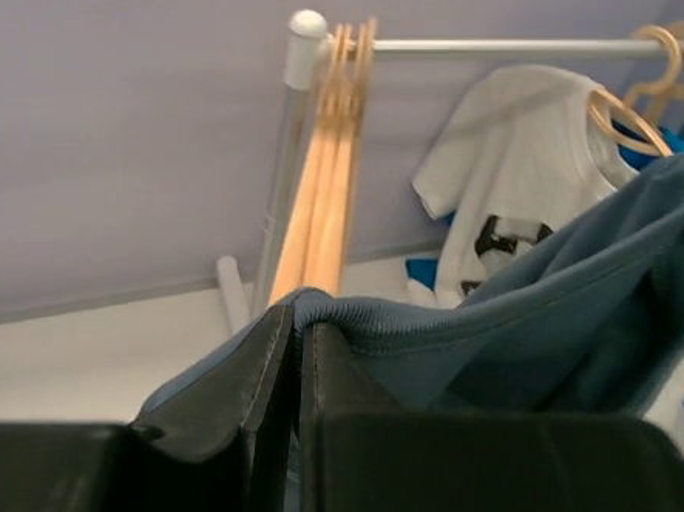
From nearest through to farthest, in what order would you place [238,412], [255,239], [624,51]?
1. [238,412]
2. [624,51]
3. [255,239]

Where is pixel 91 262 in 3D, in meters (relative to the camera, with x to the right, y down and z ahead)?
(-0.346, 0.009, 0.820)

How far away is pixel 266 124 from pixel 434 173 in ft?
0.905

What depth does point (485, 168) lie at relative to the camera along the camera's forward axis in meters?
0.842

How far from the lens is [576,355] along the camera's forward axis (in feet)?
0.764

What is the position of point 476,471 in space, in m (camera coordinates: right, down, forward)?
(0.008, 0.014, 0.038)

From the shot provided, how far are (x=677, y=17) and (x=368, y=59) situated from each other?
1.969ft

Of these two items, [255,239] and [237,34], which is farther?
[255,239]

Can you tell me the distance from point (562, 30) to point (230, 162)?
49.4 centimetres

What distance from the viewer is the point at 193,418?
79 millimetres

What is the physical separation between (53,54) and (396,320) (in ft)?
1.937

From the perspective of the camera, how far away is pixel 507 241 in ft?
2.835

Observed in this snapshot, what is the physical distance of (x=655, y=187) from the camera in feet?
0.795

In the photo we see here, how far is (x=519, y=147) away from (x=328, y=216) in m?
0.392

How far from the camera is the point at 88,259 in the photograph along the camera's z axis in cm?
81.5

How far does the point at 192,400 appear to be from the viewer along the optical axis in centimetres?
8.7

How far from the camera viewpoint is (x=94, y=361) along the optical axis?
78.3 cm

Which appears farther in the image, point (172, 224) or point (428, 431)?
point (172, 224)

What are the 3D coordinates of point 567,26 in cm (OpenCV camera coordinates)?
(31.2, -31.8, 84.0)

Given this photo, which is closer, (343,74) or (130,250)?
(343,74)

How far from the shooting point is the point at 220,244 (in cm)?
89.1

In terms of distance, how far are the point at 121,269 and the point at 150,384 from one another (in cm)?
17.9

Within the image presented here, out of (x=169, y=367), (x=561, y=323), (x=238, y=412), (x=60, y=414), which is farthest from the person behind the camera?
(x=169, y=367)
